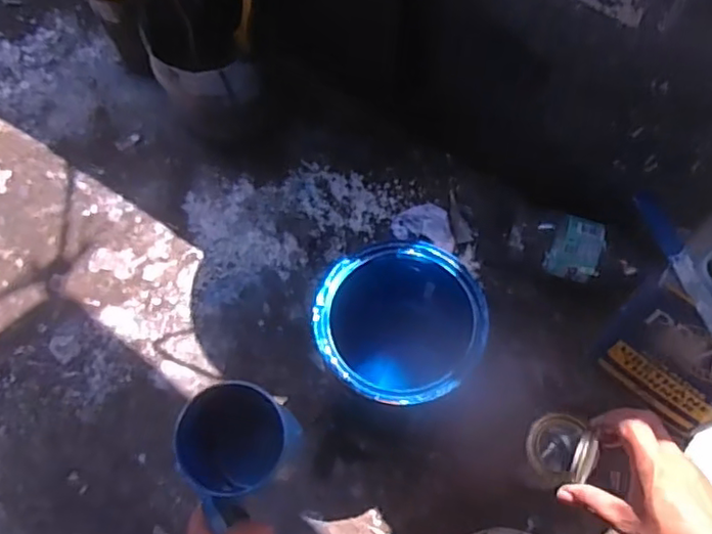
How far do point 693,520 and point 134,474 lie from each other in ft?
1.957

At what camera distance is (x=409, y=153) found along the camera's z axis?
3.048 ft

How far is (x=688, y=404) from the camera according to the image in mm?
682

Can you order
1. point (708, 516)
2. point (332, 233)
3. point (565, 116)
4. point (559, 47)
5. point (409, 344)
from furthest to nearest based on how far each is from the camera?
point (332, 233), point (409, 344), point (565, 116), point (559, 47), point (708, 516)

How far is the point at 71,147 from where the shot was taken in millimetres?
943

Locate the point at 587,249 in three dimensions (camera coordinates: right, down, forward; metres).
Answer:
(0.284, -0.021, 0.765)

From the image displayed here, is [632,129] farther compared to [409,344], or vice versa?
[409,344]

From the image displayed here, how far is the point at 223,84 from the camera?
0.825 metres

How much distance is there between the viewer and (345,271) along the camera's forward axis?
0.629 metres

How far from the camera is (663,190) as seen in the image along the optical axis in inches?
27.21

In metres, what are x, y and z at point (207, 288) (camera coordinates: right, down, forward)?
(-0.192, 0.031, 0.851)

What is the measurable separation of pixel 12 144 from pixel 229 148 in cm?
30.4

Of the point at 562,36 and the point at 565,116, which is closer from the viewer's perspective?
the point at 562,36

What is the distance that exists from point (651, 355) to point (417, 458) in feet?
0.964

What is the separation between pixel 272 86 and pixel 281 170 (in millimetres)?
114

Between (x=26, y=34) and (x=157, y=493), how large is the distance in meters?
0.726

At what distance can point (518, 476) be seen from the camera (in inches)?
29.04

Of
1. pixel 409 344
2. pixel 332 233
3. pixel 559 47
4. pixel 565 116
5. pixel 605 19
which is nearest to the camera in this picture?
pixel 605 19

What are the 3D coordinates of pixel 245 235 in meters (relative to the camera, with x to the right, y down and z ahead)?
(-0.148, -0.040, 0.884)

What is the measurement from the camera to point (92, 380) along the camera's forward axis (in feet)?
2.631

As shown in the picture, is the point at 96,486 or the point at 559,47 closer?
the point at 559,47

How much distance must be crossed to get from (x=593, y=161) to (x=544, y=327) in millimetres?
220

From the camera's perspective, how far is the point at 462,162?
3.005ft
